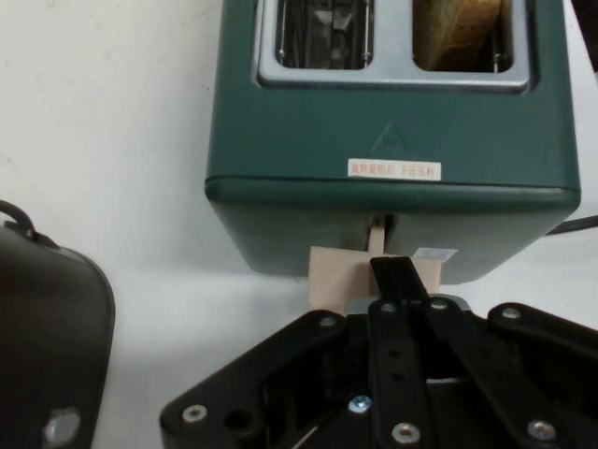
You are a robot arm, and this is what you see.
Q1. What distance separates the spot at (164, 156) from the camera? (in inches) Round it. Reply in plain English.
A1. 14in, roughly.

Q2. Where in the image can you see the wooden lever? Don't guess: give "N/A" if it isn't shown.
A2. (338, 275)

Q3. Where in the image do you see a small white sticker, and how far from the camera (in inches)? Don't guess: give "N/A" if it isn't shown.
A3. (393, 169), 7in

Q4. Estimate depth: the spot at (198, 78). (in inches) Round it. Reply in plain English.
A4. Approximately 15in.

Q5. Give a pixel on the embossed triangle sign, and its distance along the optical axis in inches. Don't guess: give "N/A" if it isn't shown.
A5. (392, 143), 7in

